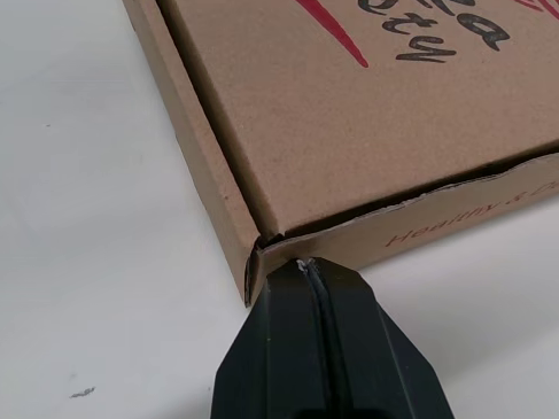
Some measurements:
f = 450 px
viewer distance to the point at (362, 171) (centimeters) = 9.7
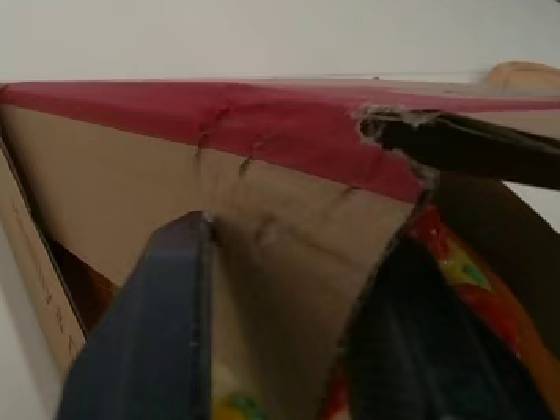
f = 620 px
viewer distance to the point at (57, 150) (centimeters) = 16.0
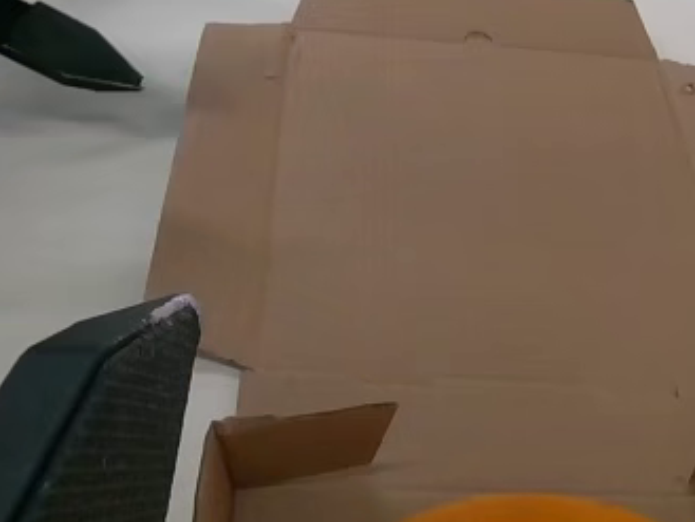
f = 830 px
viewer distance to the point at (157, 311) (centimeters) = 9.1
